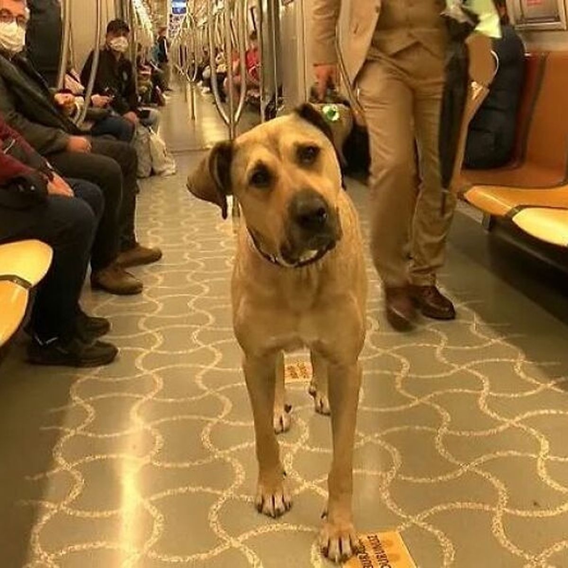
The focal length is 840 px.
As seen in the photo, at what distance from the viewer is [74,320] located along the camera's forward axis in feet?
9.38

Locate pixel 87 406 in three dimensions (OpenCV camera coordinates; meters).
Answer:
(-0.59, 0.37, 2.53)

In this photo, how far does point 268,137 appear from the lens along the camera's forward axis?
1670 mm

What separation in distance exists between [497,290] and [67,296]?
1.73 metres

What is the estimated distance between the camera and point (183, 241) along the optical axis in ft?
15.1

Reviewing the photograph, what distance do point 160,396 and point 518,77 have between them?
2.40m

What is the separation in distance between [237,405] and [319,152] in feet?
3.43

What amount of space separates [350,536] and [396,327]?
4.53 ft

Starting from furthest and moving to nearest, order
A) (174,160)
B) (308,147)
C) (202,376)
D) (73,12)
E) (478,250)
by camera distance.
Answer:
(174,160), (73,12), (478,250), (202,376), (308,147)

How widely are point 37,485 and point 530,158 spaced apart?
2717 millimetres

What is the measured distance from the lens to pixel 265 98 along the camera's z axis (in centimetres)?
628

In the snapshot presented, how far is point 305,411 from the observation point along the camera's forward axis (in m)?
2.43

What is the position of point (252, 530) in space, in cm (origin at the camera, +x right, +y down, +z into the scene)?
(-7, 54, 184)

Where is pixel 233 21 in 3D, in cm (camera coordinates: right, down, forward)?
(-32, -163, 523)

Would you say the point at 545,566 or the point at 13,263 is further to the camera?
the point at 13,263

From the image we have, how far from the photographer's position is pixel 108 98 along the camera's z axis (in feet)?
19.5

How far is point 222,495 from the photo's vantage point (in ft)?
6.55

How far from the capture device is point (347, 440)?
1773mm

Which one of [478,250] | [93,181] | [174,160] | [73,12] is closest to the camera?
[93,181]

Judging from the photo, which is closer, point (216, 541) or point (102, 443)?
point (216, 541)

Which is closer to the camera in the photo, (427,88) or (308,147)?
(308,147)

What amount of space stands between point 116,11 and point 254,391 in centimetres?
609

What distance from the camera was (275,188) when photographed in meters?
1.62
